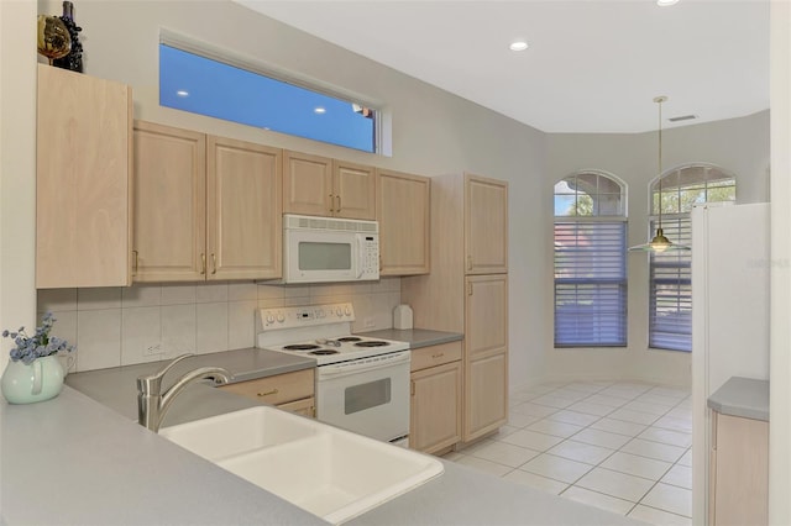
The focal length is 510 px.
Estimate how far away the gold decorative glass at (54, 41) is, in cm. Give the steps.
Opposite edges: (52, 15), (52, 61)
Real span ~ 18.8 cm
Apparent span = 61 - 15 = 46 px
Depth = focal length * real span / apparent span = 510 * 18.8 / 46 = 208.4 cm
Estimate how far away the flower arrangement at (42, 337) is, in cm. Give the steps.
Opposite edges: (10, 360), (67, 341)
Real span ~ 17.9 cm
Apparent span = sqrt((67 - 10)**2 + (360 - 341)**2) = 60 px
Depth = focal length * real span / apparent span = 510 * 17.9 / 60 = 152.2 cm
